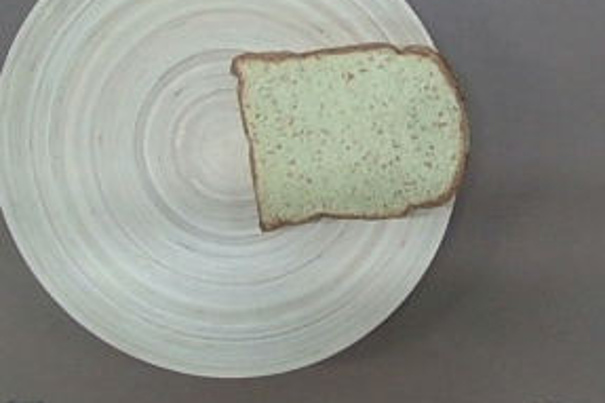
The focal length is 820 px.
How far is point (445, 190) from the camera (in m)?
0.501
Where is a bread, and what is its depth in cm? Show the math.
Position in the image: (353, 127)
Edges: (250, 142), (466, 121)
Span in the image = sqrt((466 - 250)^2 + (142 - 121)^2) = 217 px
Physical span: about 13.9 cm
Depth = focal length * physical span / span in the image = 820 * 13.9 / 217 = 52.5 cm
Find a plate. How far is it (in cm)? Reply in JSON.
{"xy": [119, 148], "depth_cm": 54.8}
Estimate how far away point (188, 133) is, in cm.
54.9
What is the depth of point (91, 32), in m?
0.524
